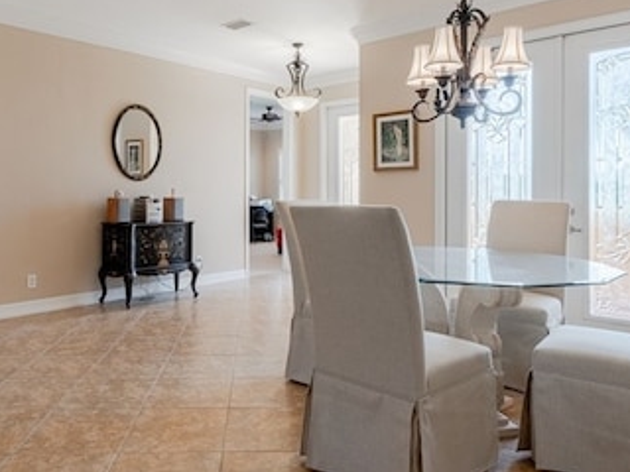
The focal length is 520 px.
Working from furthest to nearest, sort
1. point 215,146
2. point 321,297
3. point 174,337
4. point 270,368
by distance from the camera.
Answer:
point 215,146 > point 174,337 > point 270,368 > point 321,297

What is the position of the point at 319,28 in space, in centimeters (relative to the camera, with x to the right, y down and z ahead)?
(3, -196, 482)

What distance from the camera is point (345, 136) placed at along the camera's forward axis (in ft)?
21.9

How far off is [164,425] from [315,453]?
0.80 meters

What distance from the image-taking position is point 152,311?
469 centimetres

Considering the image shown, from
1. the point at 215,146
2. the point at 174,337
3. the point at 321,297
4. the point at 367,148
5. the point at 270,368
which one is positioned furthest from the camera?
the point at 215,146

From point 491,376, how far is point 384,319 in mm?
593

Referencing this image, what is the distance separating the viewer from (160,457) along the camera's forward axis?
216cm

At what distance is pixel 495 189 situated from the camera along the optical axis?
424 cm

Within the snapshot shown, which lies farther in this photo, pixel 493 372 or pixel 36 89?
pixel 36 89

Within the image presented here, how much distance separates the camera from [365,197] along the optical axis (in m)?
5.09

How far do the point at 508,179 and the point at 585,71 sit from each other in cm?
92

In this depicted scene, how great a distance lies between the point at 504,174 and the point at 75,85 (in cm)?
383

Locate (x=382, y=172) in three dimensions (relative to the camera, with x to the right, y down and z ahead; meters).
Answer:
(0.62, -0.61, 4.93)

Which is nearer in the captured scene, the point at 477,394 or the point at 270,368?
the point at 477,394

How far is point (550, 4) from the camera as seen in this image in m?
3.87

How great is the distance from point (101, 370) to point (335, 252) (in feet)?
6.65

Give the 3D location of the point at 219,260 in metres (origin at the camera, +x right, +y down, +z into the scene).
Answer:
(-1.15, 0.28, 6.17)

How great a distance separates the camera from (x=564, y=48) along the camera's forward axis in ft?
12.6

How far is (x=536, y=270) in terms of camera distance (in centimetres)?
232

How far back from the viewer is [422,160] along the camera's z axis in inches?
182

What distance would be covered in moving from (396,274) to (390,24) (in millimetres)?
3562
